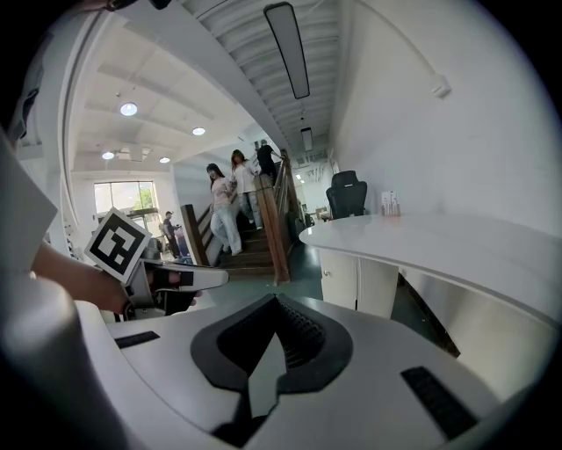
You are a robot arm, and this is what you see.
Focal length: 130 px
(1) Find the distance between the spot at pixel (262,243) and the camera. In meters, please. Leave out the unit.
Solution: 2.16
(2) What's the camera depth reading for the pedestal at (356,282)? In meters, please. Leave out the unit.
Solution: 0.45
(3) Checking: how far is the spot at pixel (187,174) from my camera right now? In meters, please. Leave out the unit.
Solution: 1.92
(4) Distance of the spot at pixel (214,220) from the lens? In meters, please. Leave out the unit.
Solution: 2.11
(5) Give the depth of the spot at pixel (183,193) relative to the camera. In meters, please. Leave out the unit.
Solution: 1.84
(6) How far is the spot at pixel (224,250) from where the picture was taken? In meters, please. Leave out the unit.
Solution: 2.41
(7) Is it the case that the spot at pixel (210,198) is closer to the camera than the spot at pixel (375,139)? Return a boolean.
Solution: false
